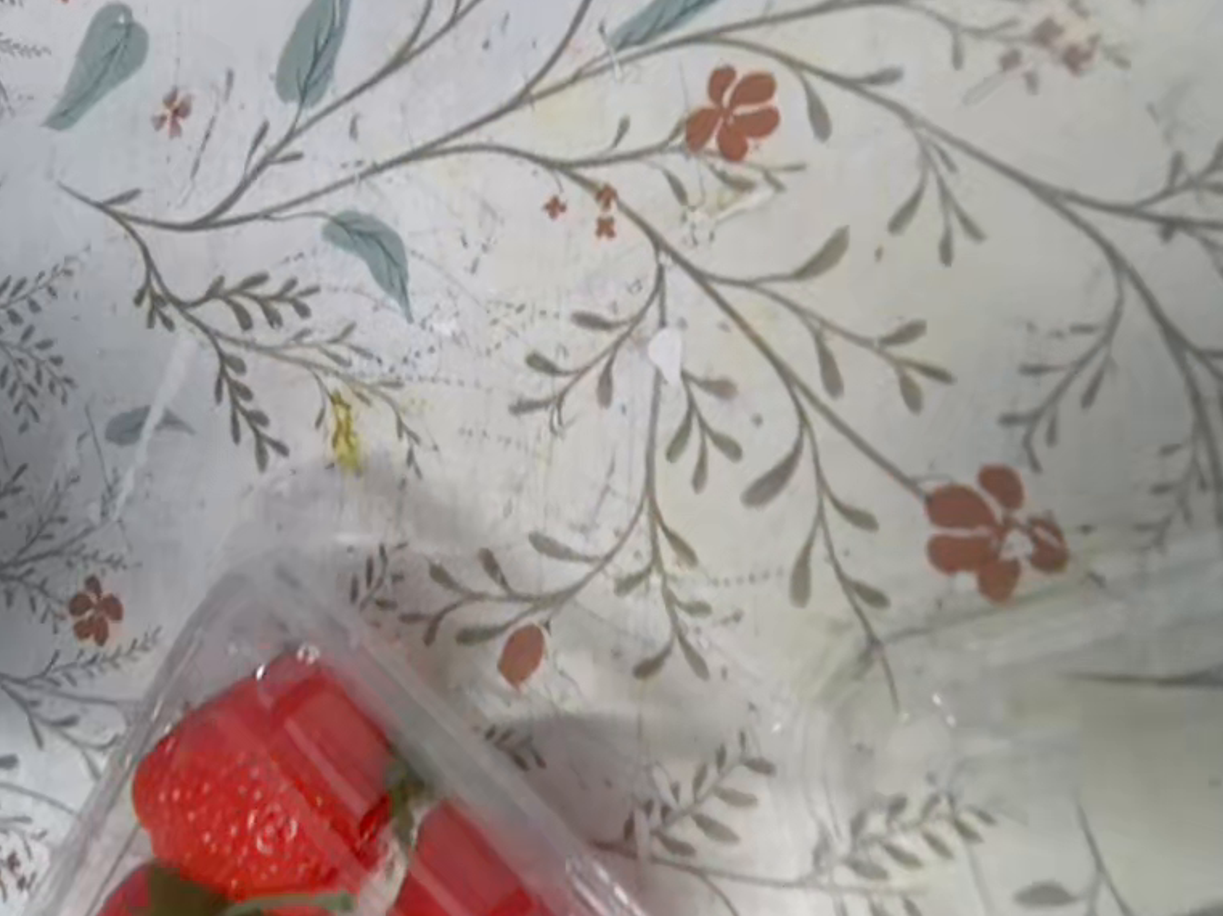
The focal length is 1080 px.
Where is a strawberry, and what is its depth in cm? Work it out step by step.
Position in the image: (257, 788)
Opposite edges: (164, 862), (384, 735)
Span in the image = sqrt((384 - 164)^2 + (862 - 735)^2) = 254 px
Actual span: about 4.0 cm
Distance from the camera = focal length * actual span / span in the image = 1080 * 4.0 / 254 = 17.0 cm
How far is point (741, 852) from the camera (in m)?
0.172
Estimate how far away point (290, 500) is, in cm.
21.4
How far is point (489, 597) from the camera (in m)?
0.195
